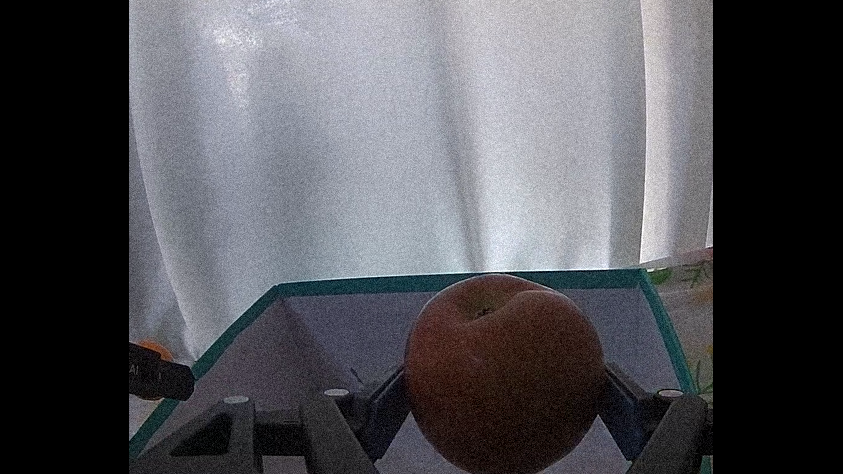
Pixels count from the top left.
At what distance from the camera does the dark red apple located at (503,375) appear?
3.9 inches
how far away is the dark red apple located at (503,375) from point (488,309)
0.8 inches
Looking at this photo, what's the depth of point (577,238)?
17.5 inches
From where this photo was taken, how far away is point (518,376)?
3.9 inches
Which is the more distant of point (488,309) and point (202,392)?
point (202,392)
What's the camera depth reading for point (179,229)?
15.7 inches
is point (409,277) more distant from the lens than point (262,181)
no
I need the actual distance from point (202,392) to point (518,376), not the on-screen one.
9.6 inches
